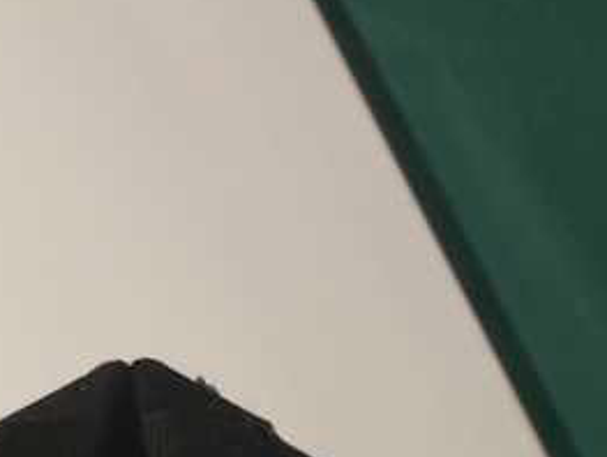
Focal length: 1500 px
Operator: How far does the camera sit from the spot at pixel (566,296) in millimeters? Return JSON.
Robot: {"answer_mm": 333}
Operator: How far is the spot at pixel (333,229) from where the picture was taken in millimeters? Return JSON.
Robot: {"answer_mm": 327}
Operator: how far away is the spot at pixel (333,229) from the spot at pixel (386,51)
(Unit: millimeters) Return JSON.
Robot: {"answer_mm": 48}
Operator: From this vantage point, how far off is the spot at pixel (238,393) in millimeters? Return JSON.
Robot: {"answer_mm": 314}
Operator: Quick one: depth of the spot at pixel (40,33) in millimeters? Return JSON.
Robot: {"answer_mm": 339}
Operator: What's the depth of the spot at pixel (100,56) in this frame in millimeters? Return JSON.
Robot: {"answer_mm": 338}
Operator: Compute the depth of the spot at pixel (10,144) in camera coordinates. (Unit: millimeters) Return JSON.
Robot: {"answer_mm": 329}
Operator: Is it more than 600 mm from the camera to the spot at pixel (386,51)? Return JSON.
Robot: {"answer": false}
